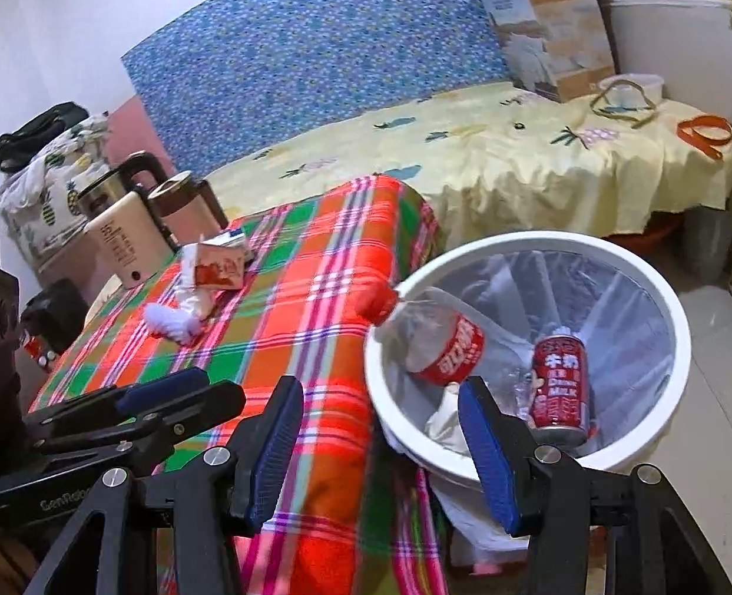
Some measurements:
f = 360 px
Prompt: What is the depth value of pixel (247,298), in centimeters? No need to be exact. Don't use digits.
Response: Forty centimetres.

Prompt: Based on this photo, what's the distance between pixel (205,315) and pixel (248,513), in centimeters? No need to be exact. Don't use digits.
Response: Thirty-six centimetres.

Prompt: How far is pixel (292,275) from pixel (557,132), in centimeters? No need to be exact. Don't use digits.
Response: Seventy-one centimetres.

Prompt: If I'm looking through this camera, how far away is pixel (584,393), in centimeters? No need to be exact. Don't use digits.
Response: Twenty-three centimetres.

